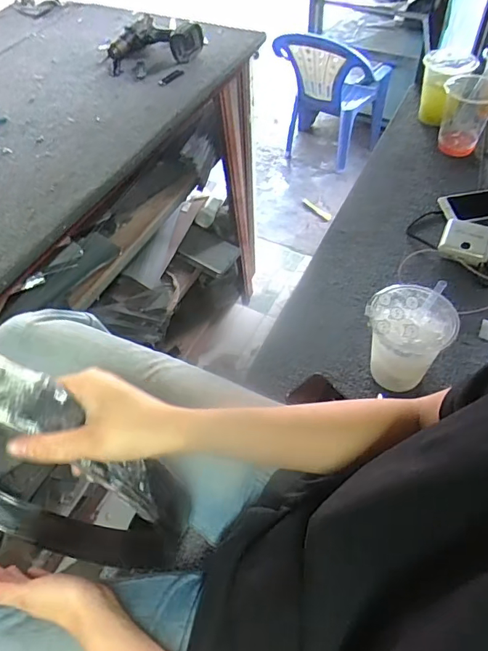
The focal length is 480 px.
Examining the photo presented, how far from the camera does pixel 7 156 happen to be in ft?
3.412

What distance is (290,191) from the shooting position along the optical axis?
2.871m

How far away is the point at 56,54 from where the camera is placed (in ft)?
4.555

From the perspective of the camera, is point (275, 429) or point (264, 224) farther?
point (264, 224)

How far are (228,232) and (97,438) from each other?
4.711 ft

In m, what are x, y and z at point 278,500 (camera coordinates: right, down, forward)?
(0.032, 0.165, 0.452)

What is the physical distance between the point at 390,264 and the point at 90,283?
67.5 centimetres

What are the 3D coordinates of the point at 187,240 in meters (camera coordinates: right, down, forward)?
(-0.193, -0.287, 1.611)

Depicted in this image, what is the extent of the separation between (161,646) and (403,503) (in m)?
0.271

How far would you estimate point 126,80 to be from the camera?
1.222m

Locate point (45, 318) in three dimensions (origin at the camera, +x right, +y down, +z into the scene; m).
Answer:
(-0.225, -0.008, 0.543)

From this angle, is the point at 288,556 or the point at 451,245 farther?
the point at 451,245

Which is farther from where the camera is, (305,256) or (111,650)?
(305,256)

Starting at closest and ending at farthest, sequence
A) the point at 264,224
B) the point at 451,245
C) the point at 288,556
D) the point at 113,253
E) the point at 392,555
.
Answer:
the point at 392,555
the point at 288,556
the point at 451,245
the point at 113,253
the point at 264,224

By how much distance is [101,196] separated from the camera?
956 millimetres

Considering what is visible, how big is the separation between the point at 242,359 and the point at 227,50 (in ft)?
4.060

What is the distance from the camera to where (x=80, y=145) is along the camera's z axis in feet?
3.454

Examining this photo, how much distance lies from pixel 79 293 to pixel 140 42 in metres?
0.741

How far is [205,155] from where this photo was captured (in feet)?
4.524

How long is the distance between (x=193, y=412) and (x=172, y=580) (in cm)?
22.5

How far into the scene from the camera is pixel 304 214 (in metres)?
2.687

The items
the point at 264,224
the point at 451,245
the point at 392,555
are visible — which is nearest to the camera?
the point at 392,555

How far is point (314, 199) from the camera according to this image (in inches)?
111.09
